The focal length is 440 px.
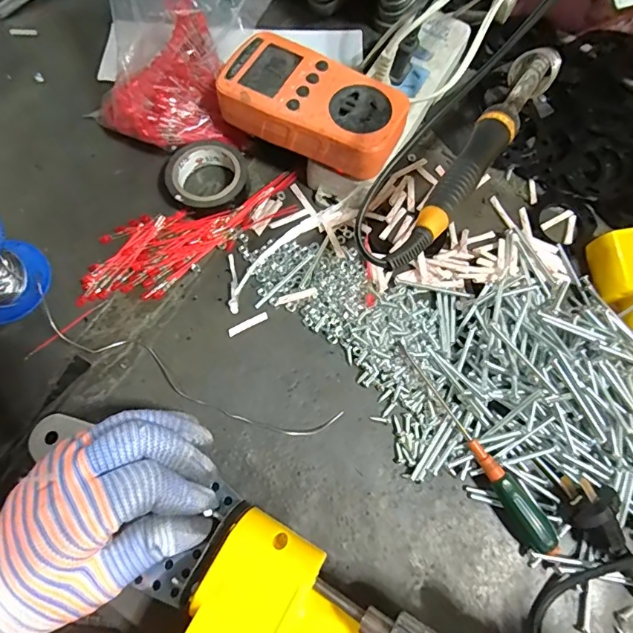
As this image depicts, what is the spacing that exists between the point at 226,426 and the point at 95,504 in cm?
10.1

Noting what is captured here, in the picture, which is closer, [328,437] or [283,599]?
[283,599]

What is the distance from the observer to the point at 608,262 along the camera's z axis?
0.33 m

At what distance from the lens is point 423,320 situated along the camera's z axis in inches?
12.28

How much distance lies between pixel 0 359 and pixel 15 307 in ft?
0.12

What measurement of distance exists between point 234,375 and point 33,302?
0.497ft

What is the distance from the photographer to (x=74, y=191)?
1.139ft

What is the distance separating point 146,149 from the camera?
365mm

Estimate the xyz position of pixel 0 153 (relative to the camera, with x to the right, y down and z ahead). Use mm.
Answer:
(-257, -133, 360)

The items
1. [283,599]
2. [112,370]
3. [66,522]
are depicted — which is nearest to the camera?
[66,522]

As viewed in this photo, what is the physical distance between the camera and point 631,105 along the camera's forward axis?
366mm

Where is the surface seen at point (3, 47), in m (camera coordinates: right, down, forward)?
(-0.279, -0.240, 0.395)

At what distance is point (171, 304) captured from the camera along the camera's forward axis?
0.32m

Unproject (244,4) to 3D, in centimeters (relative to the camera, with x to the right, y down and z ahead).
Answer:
(-5.0, -22.0, 31.1)

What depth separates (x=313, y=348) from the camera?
1.019ft

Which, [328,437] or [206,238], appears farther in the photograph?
[206,238]

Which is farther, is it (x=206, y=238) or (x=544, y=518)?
(x=206, y=238)

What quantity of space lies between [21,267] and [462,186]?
0.974 ft

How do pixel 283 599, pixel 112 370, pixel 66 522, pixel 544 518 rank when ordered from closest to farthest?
pixel 66 522 → pixel 283 599 → pixel 544 518 → pixel 112 370

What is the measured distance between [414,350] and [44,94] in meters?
0.38

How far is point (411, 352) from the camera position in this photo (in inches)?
11.85

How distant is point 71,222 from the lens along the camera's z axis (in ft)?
1.11

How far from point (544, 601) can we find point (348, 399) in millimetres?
163
